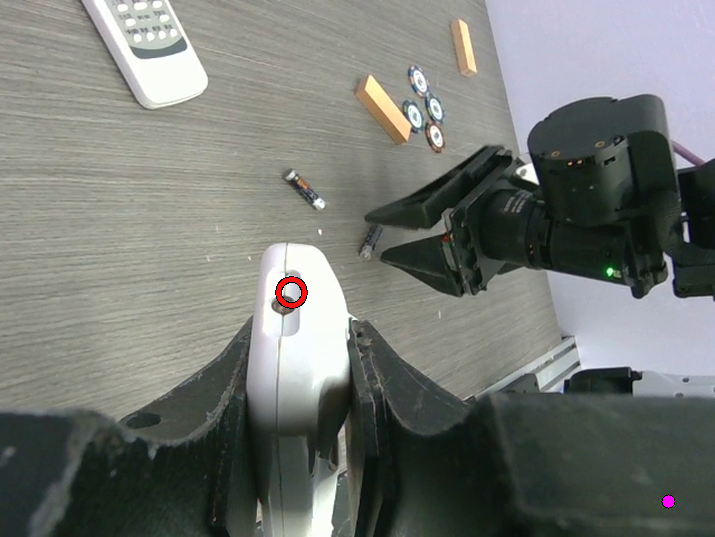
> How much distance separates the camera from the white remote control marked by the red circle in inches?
Approximately 4.0 inches.
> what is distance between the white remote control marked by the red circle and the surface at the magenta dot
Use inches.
Approximately 3.1 inches.
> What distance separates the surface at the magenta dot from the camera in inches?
Approximately 1.3 inches.
